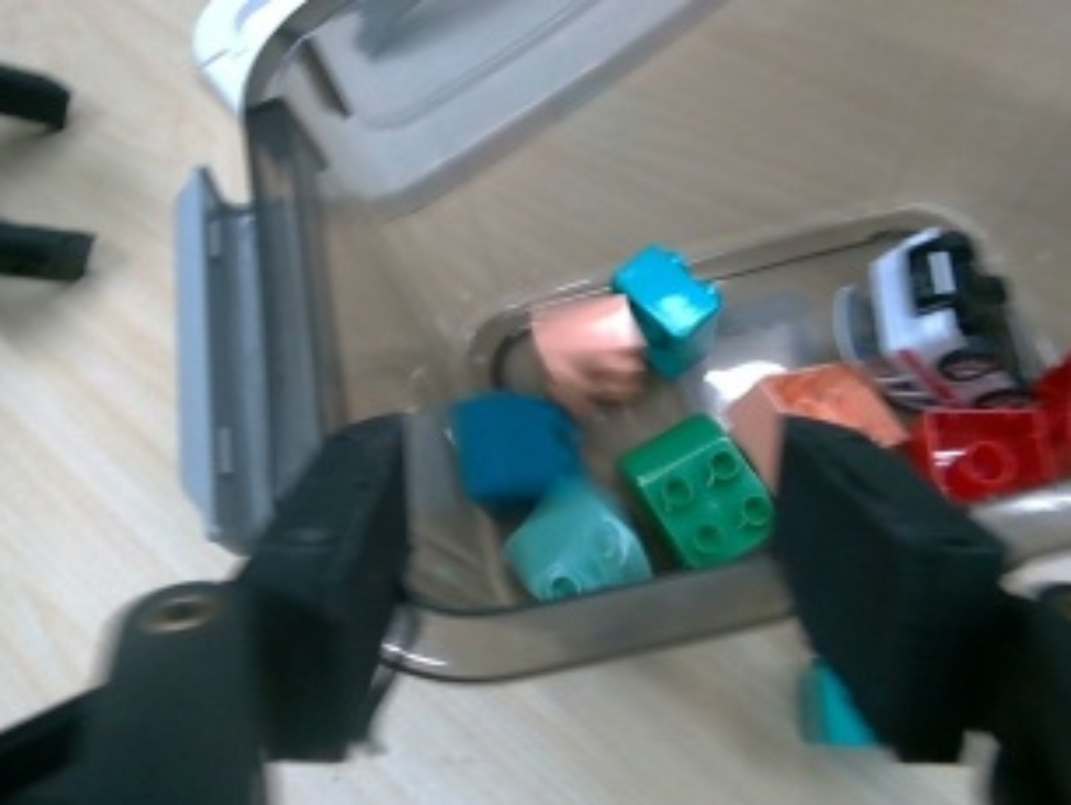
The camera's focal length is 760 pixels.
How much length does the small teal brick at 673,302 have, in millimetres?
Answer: About 40 millimeters
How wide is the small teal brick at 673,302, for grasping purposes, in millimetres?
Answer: About 24 millimeters
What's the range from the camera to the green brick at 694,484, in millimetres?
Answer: About 226 millimeters
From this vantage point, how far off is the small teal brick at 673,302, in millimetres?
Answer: About 239 millimeters
